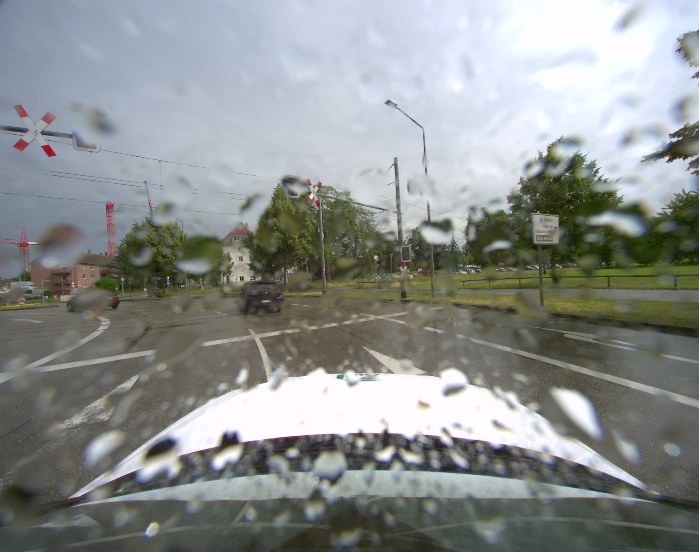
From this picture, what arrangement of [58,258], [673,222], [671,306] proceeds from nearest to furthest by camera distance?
1. [671,306]
2. [673,222]
3. [58,258]

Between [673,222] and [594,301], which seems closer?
[594,301]

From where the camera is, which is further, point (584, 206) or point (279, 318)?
point (584, 206)

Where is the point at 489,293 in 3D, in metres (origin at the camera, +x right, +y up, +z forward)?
(7.89, -1.09, 15.30)

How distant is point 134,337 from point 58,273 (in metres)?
93.6

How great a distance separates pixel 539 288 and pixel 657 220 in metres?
32.4

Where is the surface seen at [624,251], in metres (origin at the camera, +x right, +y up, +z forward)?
(41.05, 3.48, 39.67)

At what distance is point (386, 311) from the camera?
1085 cm

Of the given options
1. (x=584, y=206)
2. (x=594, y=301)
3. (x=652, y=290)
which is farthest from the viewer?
(x=584, y=206)

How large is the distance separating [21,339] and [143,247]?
93.8 ft

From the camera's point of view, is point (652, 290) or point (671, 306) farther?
point (652, 290)

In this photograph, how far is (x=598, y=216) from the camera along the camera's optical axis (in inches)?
662

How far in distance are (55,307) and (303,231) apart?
29.1 meters

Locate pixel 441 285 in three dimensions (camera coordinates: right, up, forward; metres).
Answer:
(9.41, -1.18, 28.29)

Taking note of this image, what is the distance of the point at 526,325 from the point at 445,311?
329cm

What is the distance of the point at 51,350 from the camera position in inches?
257

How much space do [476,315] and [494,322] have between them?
122 centimetres

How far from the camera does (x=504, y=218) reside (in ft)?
67.7

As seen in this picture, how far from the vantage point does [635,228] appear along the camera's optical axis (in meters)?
37.8

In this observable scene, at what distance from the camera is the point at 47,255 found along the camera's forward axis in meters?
68.9

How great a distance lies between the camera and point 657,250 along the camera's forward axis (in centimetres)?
3719

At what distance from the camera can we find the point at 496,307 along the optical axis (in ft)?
33.3

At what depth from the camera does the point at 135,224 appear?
33.5 meters
